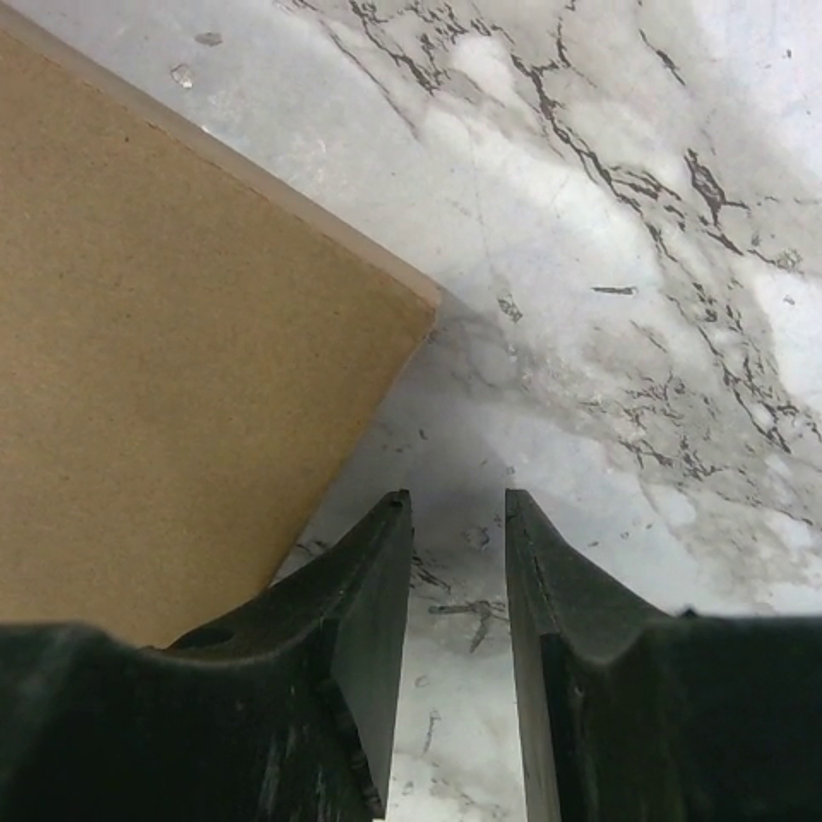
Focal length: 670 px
Prompt: Left of the end effector or right of it, where's the cardboard at pixel [172, 343]?
Response: left

